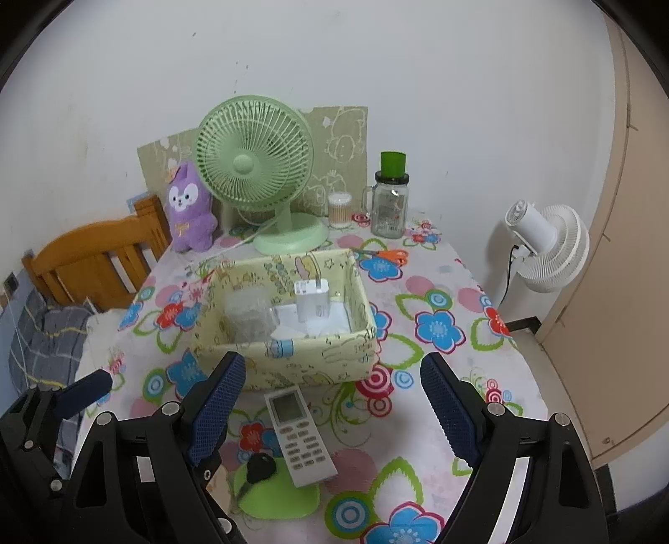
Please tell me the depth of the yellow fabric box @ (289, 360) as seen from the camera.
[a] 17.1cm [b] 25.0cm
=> b
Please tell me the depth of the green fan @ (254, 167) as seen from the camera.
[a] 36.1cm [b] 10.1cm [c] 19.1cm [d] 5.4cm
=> a
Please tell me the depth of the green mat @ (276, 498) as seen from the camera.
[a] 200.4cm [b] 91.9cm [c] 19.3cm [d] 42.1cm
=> c
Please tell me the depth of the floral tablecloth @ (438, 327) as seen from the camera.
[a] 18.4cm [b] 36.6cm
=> b
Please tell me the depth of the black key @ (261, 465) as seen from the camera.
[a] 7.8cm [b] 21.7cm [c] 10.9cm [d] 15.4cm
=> b
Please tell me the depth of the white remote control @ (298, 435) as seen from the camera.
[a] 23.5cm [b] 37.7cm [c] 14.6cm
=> a
